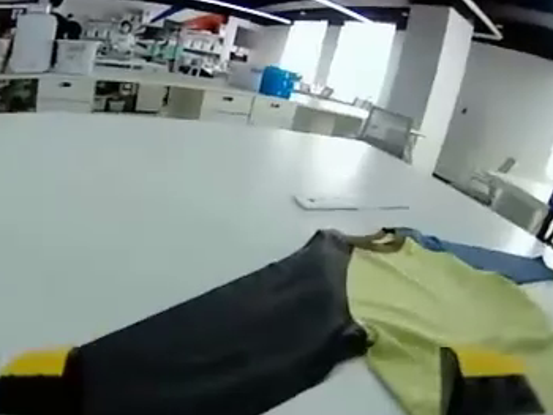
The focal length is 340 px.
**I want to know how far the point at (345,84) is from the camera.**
Around 587.3 cm.

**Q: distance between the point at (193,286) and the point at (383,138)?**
Best guess: 310.9 cm.

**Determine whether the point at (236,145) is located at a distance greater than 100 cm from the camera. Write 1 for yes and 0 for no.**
0

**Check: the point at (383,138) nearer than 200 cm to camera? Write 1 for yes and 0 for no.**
0

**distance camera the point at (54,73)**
It's roughly 166.3 cm from the lens.

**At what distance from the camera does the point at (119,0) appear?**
Depth: 499.5 cm.

